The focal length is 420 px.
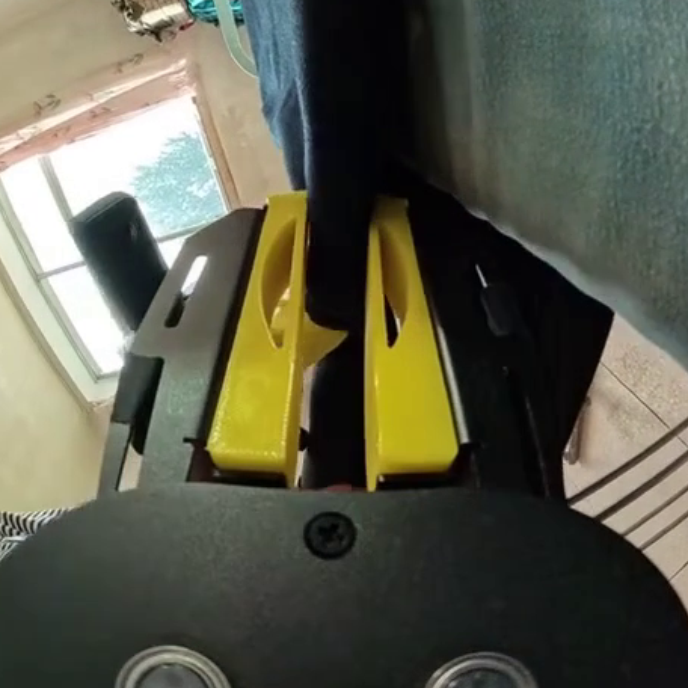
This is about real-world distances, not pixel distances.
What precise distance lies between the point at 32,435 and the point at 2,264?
1.707 m

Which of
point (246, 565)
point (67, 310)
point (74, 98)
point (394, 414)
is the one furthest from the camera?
point (67, 310)

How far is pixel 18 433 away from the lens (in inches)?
133.34

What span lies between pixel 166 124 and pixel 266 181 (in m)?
1.029

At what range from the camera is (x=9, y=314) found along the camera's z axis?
3582 millimetres

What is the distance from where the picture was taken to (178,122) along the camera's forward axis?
10.210 ft

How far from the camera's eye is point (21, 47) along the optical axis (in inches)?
88.27

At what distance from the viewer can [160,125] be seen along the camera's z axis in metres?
3.092

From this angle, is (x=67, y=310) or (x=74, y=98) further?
(x=67, y=310)

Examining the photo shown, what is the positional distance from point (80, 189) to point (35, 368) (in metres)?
1.964

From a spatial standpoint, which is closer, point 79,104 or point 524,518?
point 524,518

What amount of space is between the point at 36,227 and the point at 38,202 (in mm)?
272

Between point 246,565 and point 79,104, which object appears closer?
point 246,565

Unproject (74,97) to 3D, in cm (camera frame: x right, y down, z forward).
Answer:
(-226.6, -186.7, 264.2)

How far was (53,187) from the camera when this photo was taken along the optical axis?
128.15 inches

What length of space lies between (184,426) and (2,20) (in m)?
3.957

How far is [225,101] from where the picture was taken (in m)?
2.985

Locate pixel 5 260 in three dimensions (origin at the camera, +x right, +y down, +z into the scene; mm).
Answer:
(-3406, -592, 3429)

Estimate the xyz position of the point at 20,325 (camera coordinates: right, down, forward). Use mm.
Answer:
(-3343, 34, 3723)

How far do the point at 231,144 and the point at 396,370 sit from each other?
370.5 centimetres

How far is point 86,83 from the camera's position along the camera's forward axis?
2.597 m

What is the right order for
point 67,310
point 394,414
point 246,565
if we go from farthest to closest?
point 67,310 → point 394,414 → point 246,565

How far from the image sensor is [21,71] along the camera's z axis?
93.78 inches
